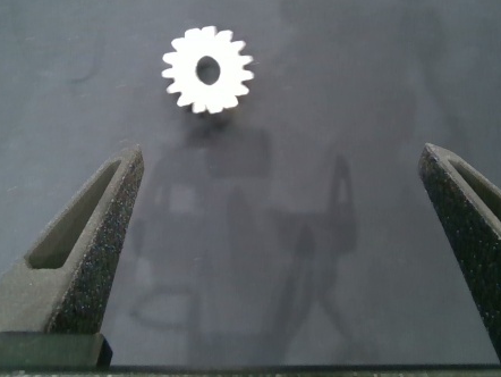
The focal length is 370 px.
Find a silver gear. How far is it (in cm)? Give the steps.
Location: (205, 42)
Opposite edges: (207, 26), (207, 110)
Apparent span = 110 - 26 = 84 px
Real span: about 4.0 cm
Depth = focal length * real span / apparent span = 370 * 4.0 / 84 = 17.6 cm
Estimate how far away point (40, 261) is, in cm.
8.0
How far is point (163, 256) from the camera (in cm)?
21.5
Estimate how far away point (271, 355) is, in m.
0.227
